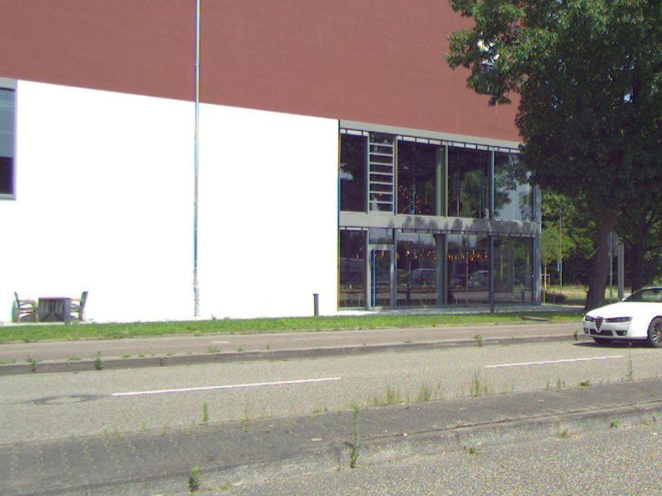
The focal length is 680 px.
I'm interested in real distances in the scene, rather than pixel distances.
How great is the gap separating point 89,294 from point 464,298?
1461cm

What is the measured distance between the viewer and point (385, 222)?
90.6ft

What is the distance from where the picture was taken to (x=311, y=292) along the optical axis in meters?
22.9

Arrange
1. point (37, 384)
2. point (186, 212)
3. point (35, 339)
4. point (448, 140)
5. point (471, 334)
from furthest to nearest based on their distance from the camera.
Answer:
1. point (448, 140)
2. point (186, 212)
3. point (471, 334)
4. point (35, 339)
5. point (37, 384)

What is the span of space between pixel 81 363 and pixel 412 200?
23.5 metres

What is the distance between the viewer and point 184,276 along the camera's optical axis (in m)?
24.7

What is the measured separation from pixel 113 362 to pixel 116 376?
203 centimetres

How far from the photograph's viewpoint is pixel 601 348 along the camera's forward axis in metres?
13.0

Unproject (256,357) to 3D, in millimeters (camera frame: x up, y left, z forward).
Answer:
(-2007, 1378, 13348)

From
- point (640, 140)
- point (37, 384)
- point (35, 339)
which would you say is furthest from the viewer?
point (640, 140)

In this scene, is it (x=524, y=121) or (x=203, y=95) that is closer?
(x=524, y=121)

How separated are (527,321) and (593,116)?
6881 mm

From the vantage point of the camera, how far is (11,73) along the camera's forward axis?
2288 cm

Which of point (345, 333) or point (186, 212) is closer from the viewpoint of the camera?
point (345, 333)

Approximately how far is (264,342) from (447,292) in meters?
22.0

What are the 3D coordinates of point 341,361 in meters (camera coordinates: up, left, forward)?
(-1.88, -0.20, 11.79)

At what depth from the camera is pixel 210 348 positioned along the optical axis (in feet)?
43.9

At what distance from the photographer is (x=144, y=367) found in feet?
38.5

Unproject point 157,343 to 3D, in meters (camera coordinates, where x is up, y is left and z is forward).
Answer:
(-1.78, 3.30, 13.89)

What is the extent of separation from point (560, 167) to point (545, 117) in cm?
200

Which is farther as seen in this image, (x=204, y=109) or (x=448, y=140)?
(x=448, y=140)

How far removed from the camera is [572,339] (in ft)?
49.8

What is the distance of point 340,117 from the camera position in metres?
26.9
